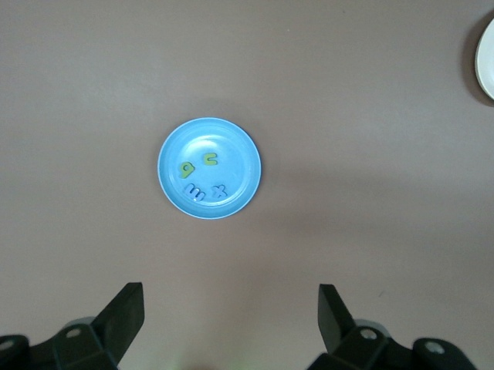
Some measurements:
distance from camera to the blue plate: 596 millimetres
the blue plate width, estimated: 201 millimetres
